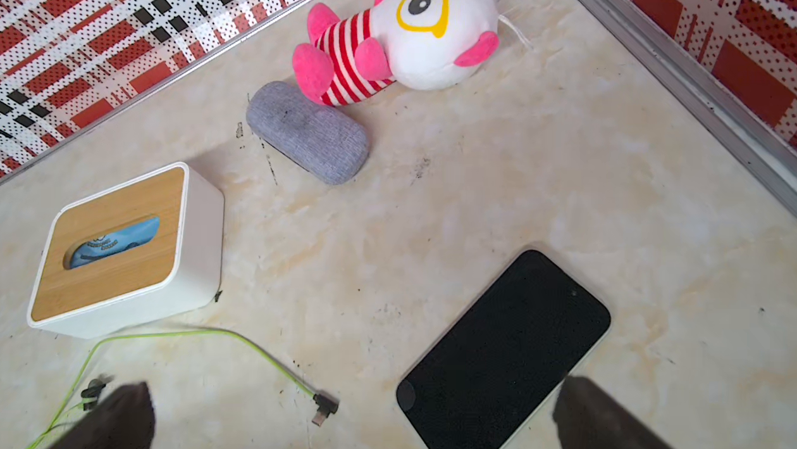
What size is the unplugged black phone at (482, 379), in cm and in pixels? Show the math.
True size ≈ 14.5 cm
Opposite edges: (424, 442), (574, 280)
Size in the image = √((574 - 424)² + (442 - 280)²) = 221 px
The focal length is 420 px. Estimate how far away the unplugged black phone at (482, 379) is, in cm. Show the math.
Distance = focal length × true size / size in the image = 420 × 14.5 / 221 = 27.6 cm
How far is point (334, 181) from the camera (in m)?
0.398
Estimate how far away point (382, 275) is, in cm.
35.7
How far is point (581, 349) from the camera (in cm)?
27.5
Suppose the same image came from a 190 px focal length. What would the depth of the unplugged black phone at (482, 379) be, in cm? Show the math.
Distance = focal length × true size / size in the image = 190 × 14.5 / 221 = 12.5 cm
